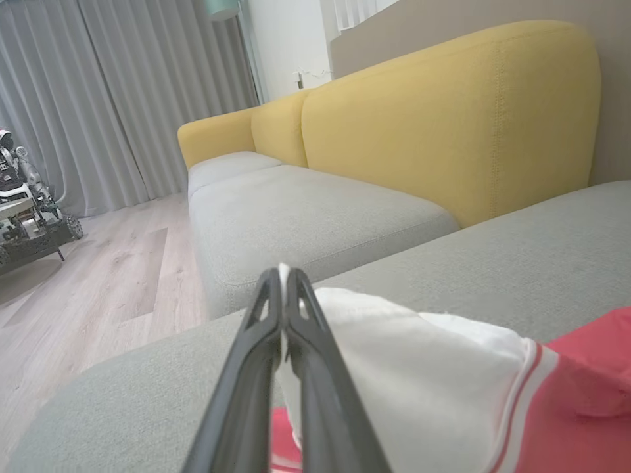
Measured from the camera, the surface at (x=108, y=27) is 270.9 centimeters away.
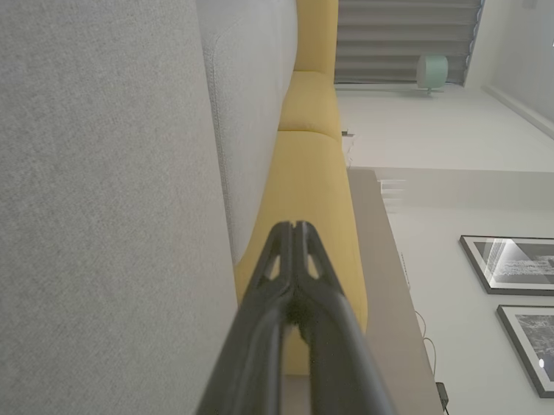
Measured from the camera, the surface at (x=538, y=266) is 184.9 centimeters away.
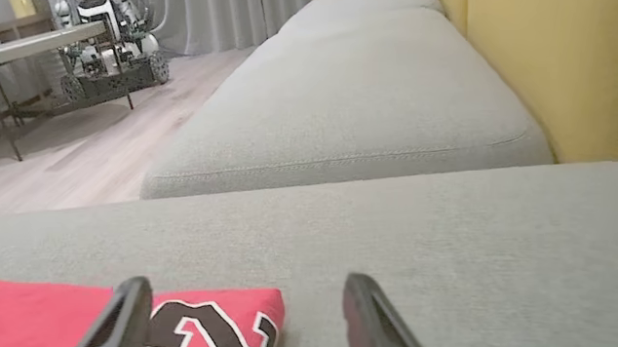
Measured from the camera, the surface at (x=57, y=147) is 210.0 centimeters away.
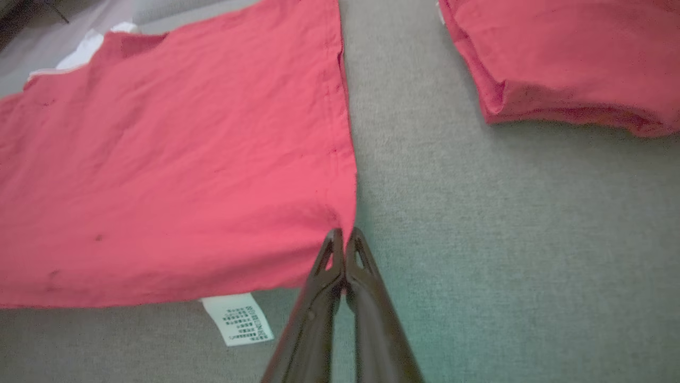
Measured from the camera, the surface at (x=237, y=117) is 19.2 centimeters away.
